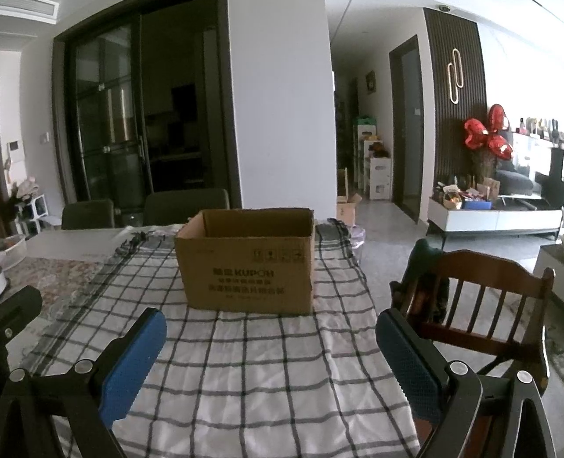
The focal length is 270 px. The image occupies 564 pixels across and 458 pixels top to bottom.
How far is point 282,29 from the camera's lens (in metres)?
1.290

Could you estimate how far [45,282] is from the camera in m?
0.556

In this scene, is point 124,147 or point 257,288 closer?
point 257,288

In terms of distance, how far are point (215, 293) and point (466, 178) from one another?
2664mm

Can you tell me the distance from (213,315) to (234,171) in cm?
127.4

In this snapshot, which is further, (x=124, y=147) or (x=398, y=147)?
(x=398, y=147)

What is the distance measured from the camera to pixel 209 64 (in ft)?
5.103

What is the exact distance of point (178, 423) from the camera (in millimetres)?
252

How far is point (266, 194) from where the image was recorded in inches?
65.73

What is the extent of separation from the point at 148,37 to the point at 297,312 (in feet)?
6.721

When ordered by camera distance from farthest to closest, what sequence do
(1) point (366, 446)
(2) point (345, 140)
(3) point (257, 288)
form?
(2) point (345, 140) → (3) point (257, 288) → (1) point (366, 446)

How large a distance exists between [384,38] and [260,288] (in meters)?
3.803

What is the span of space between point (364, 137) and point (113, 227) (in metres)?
3.813

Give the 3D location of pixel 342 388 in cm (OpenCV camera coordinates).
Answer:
(8.2, 20.8, 30.6)

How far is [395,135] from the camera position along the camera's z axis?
3225mm

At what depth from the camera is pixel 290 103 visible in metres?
1.464

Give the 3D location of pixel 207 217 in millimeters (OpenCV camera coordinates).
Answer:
(-156, -25, 558)

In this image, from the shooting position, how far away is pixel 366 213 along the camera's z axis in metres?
3.187

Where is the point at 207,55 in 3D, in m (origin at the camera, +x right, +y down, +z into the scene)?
(-0.500, -1.201, 1.538)

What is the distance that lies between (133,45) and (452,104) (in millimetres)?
2746

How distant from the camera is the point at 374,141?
12.170 feet

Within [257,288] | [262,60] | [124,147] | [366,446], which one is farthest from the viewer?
[124,147]

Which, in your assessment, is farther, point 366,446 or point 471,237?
point 471,237
